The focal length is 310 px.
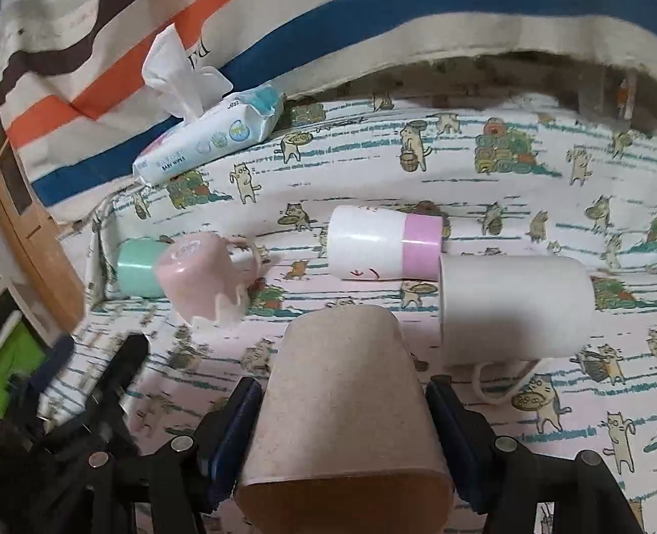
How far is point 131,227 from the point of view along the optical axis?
44.5 cm

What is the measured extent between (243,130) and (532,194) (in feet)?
1.119

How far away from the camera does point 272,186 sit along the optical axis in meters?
0.351

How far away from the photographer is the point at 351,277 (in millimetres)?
315

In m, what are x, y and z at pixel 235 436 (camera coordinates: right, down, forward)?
(-0.028, 0.048, 0.077)

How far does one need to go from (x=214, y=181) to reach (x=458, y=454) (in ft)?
1.279

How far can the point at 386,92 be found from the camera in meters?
0.379

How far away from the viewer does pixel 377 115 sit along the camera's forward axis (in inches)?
13.28

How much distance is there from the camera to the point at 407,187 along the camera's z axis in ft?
1.057

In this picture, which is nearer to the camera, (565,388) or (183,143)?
(565,388)

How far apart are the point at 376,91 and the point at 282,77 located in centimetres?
13.3

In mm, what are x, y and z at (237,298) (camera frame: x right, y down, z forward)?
(-99, 32, 322)

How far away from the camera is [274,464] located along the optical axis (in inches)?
2.57

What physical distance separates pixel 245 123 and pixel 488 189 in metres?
0.284

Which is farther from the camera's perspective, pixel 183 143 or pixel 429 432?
pixel 183 143

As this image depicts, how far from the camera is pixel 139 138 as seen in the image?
1.348 ft

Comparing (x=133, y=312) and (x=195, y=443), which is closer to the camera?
(x=195, y=443)

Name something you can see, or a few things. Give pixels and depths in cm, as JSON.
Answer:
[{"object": "white mug", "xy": [515, 304], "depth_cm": 16.6}]
